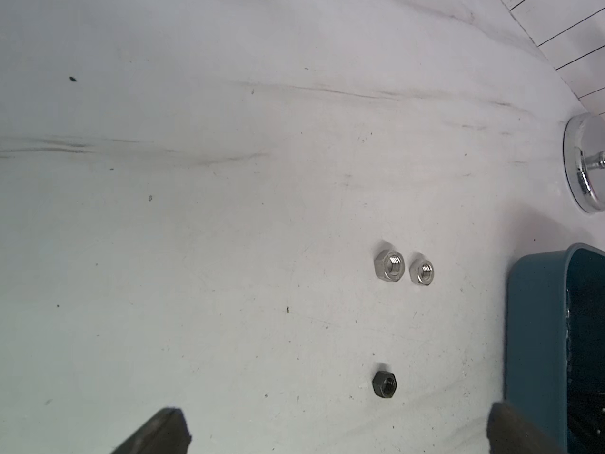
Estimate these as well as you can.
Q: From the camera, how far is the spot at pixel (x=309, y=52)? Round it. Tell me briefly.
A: Somewhere near 0.26 m.
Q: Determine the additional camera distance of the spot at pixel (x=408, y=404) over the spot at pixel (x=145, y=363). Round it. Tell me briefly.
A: By about 0.09 m.
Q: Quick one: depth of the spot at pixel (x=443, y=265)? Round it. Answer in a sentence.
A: The spot at pixel (x=443, y=265) sits about 0.31 m away.
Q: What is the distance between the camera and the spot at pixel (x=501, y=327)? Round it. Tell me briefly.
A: 0.35 m.
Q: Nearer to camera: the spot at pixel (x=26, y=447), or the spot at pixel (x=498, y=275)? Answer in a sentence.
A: The spot at pixel (x=26, y=447) is the nearer one.
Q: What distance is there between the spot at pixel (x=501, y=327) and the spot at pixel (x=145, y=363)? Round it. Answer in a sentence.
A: It comes to 0.36 m.
